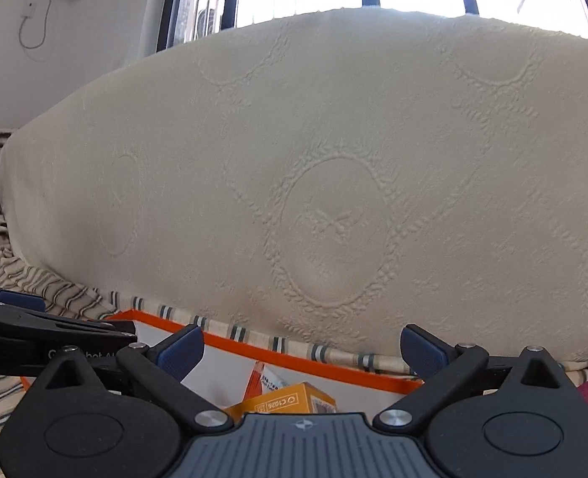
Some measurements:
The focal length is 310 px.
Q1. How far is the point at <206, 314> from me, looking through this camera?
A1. 43.1 cm

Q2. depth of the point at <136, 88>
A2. 49.4 cm

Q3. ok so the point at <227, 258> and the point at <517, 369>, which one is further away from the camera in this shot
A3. the point at <227, 258>

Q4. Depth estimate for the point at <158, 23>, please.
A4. 100.1 cm

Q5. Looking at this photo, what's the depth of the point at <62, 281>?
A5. 53.6 cm

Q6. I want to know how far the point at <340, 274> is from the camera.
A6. 35.4 cm

